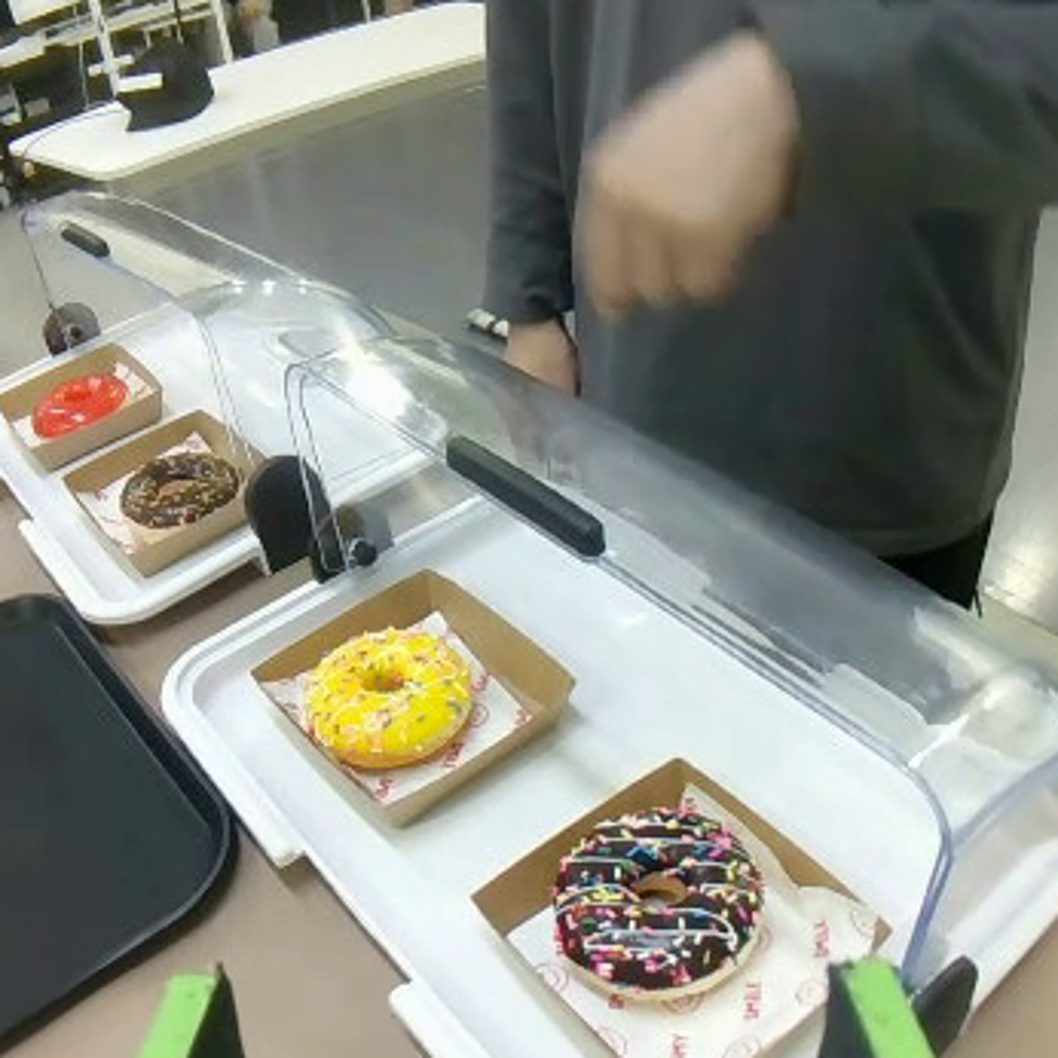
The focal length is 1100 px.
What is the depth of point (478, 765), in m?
0.56
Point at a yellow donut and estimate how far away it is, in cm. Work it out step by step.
Pixel: (395, 689)
Endpoints: (307, 700), (469, 700)
Apparent size = 469 - 307 = 162 px
Actual size ≈ 8.8 cm
Distance = focal length · actual size / apparent size = 1100 · 8.8 / 162 = 59.8 cm
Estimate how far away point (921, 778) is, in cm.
32.9
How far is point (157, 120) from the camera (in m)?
1.78
